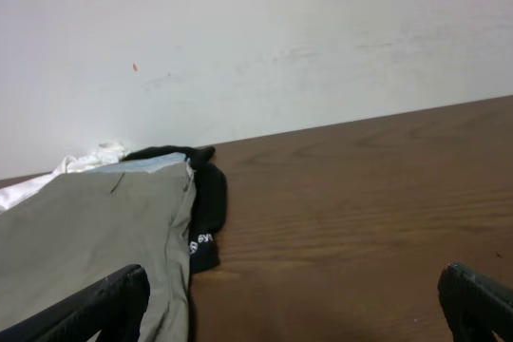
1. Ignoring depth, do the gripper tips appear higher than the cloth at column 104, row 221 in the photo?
No.
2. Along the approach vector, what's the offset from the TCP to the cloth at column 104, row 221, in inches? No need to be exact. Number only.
10
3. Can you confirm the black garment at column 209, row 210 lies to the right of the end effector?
No.
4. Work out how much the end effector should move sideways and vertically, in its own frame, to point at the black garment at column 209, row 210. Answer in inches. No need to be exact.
4 to the left, 6 down
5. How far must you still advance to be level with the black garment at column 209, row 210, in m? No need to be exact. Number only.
0.26
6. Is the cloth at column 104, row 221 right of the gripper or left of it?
left
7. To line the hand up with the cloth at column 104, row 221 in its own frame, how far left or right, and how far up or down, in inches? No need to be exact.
9 to the left, 6 down
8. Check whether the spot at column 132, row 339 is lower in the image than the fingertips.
Yes.
